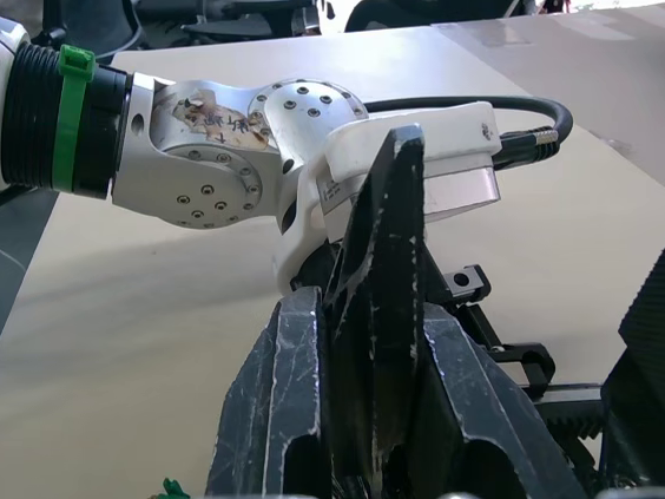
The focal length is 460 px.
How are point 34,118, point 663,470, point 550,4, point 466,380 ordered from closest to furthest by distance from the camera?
1. point 466,380
2. point 663,470
3. point 34,118
4. point 550,4

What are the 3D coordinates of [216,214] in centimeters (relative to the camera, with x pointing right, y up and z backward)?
(-5.4, 1.6, -21.3)

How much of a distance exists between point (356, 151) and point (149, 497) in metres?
0.138

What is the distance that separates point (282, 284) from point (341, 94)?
0.315 feet

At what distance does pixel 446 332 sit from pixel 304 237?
0.298 feet

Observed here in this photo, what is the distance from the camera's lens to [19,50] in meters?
0.167

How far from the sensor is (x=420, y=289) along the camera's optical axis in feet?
0.223

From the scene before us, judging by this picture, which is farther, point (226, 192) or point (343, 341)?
point (226, 192)

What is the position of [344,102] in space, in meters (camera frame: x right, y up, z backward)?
(0.006, 0.067, -0.210)

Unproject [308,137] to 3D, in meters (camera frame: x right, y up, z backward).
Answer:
(-0.010, 0.047, -0.195)

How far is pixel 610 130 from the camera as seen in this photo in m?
0.372

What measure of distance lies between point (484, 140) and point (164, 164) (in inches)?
5.04

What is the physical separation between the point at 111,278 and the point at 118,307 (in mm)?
24

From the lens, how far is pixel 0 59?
0.159 m

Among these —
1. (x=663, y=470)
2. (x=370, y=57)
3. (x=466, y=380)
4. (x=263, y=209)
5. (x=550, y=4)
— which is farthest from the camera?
(x=550, y=4)

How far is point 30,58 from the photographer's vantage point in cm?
16.7

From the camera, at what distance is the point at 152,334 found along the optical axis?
219 mm

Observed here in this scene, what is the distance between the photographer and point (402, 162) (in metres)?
0.066

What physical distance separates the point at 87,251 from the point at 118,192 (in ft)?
0.307

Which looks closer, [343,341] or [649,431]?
[343,341]

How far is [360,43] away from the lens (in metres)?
0.552

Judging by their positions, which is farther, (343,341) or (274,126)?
(274,126)

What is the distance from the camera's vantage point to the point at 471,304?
180mm
